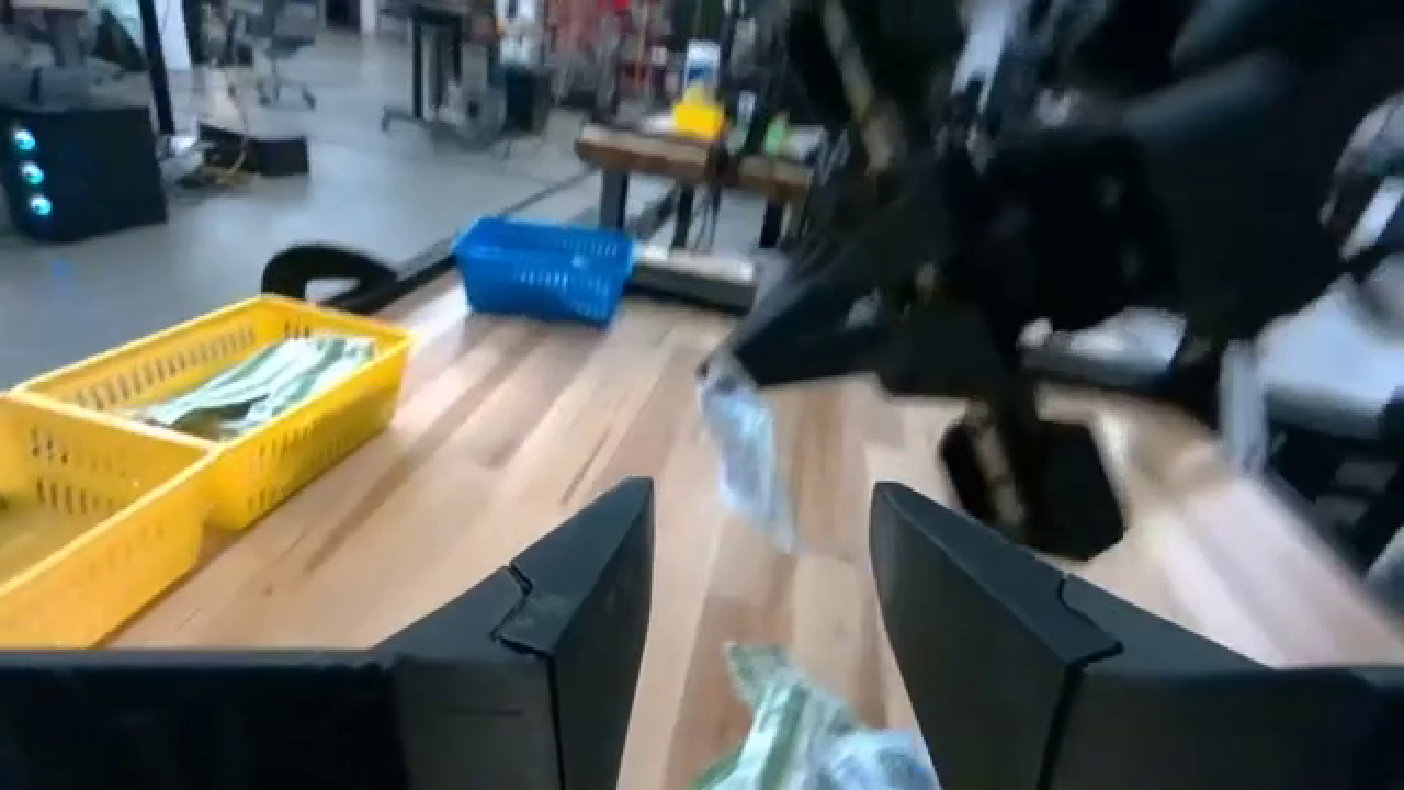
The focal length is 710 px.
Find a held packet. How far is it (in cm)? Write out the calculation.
Pixel: (746, 448)
Opposite edges: (718, 457), (776, 442)
Apparent span = sqrt((776 - 718)^2 + (457 - 442)^2) = 60 px
True span: about 1.7 cm
Distance from the camera = focal length * true span / apparent span = 710 * 1.7 / 60 = 20.1 cm
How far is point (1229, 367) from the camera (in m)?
0.646
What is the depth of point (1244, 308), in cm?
16.0
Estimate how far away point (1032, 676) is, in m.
0.065
